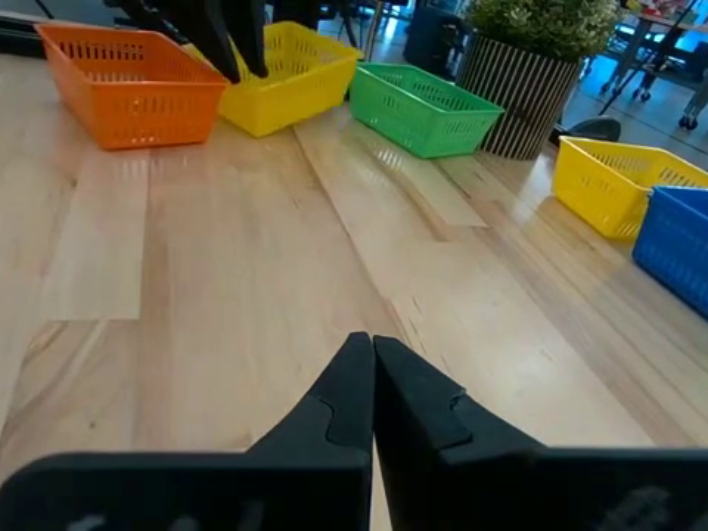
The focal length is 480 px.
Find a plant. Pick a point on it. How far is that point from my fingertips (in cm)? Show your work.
Where the fingertips would meet: at (376, 351), depth: about 10.9 cm
Plant: at (559, 28), depth: about 47.8 cm
Ahead = object depth - fingertip depth = 47.8 - 10.9 = 36.9 cm
Right of the fingertips: about 22.0 cm
Down from the fingertips: about -25.9 cm
Straight-line distance = sqrt(ahead^2 + right^2 + down^2) = sqrt(36.9^2 + 22.0^2 + (-25.9)^2) = 50.2 cm
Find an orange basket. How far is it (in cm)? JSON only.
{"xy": [140, 90], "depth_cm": 35.0}
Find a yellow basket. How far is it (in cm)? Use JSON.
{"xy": [608, 171], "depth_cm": 43.0}
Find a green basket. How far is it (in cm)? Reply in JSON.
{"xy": [415, 108], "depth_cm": 48.0}
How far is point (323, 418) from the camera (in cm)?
6.7
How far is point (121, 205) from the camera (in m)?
0.315
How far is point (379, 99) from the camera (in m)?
0.516
